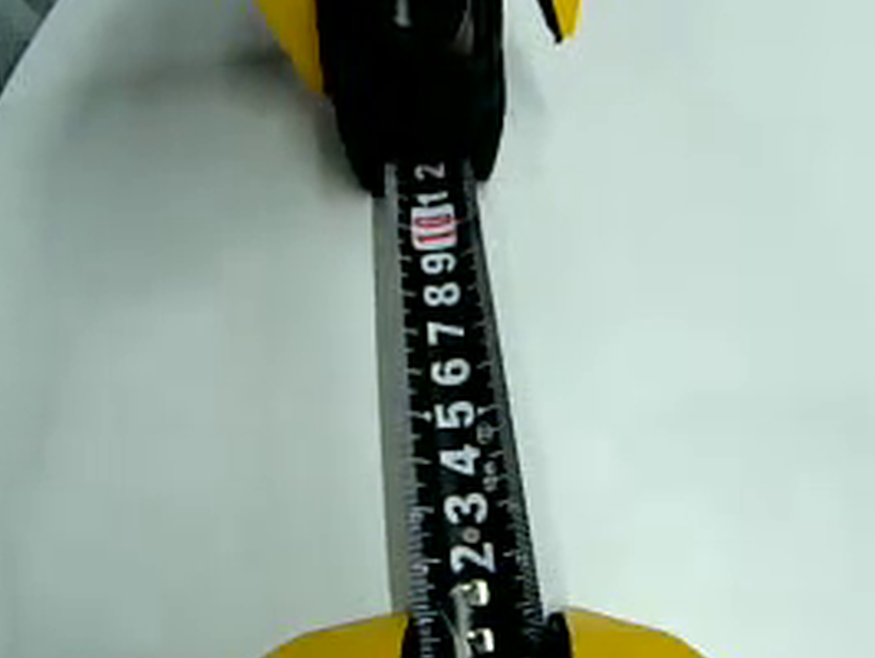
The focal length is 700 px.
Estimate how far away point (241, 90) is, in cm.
23.1
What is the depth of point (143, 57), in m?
0.25
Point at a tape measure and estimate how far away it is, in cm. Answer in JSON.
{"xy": [472, 600], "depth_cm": 11.5}
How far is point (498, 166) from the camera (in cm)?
20.7
